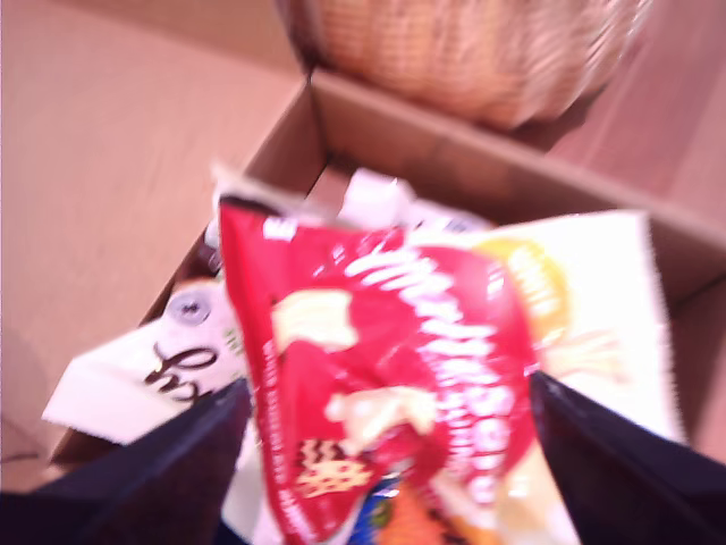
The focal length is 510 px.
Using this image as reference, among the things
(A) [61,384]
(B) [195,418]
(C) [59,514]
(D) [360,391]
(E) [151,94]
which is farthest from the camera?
(E) [151,94]

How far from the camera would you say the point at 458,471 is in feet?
0.512

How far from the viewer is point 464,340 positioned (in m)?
0.161

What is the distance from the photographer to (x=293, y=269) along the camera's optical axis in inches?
6.37

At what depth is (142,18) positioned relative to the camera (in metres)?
0.258

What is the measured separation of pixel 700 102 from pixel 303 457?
29.3 cm

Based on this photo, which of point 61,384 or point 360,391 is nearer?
point 360,391

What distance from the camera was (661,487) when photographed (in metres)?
0.080

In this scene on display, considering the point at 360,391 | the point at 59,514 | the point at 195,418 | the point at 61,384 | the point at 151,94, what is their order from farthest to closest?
the point at 151,94 → the point at 61,384 → the point at 360,391 → the point at 195,418 → the point at 59,514

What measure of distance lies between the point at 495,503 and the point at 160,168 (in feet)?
0.624

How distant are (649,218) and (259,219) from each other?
15.3 centimetres

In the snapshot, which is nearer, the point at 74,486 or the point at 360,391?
the point at 74,486

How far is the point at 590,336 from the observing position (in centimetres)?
18.0

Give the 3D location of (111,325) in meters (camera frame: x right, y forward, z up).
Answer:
(-0.102, 0.203, -0.018)

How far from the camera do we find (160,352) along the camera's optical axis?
18.8 cm

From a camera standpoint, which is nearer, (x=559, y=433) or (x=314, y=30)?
(x=559, y=433)

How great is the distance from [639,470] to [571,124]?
0.248m

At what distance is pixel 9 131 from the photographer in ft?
0.798

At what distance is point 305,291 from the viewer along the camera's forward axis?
15.8 cm

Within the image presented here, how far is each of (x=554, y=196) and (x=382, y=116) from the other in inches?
3.44

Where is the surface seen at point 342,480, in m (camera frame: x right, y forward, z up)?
(-0.008, 0.148, -0.058)

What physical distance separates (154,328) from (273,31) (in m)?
0.138

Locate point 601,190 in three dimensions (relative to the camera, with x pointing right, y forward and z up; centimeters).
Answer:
(9.4, 21.0, 3.6)
